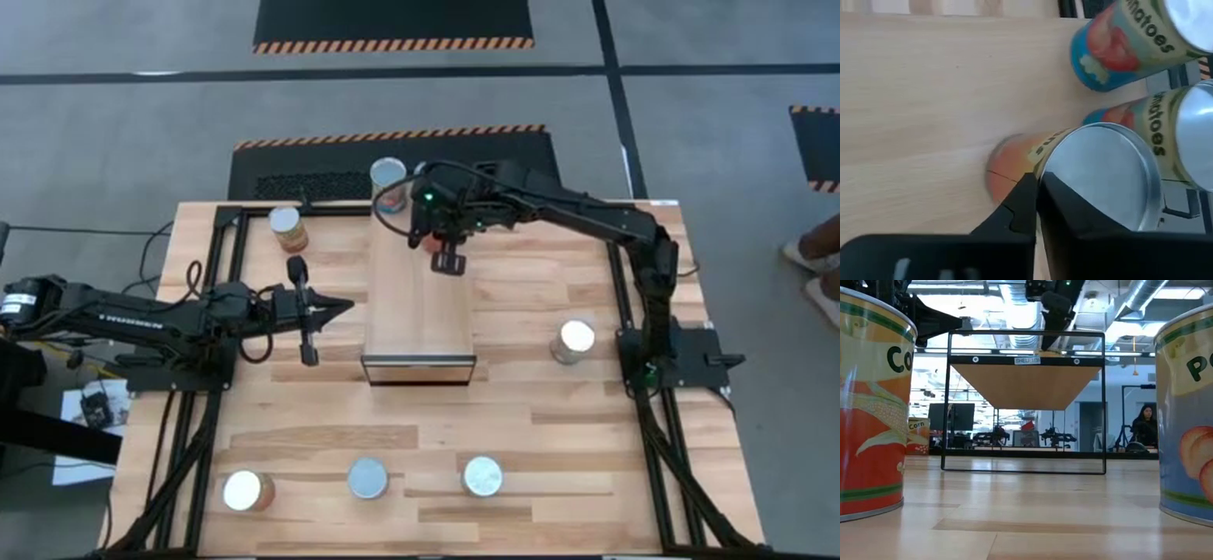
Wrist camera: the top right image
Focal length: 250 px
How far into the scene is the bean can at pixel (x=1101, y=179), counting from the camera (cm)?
12.1
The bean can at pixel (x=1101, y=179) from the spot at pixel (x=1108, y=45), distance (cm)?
12.1
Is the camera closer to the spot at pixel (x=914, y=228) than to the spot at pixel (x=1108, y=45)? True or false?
true
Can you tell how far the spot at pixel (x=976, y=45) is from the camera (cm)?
19.6
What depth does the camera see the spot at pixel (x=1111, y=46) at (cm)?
19.5
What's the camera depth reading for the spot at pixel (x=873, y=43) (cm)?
16.9
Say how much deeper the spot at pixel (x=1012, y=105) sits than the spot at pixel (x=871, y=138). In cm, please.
3.9
